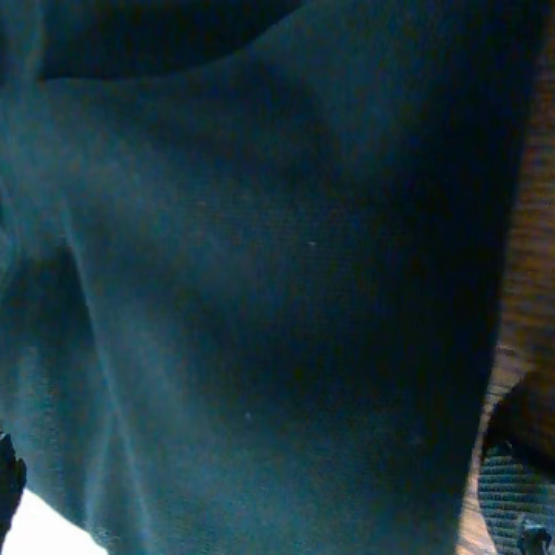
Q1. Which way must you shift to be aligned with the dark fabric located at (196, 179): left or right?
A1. left

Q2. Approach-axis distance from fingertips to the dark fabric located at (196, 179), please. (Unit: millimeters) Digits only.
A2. 32

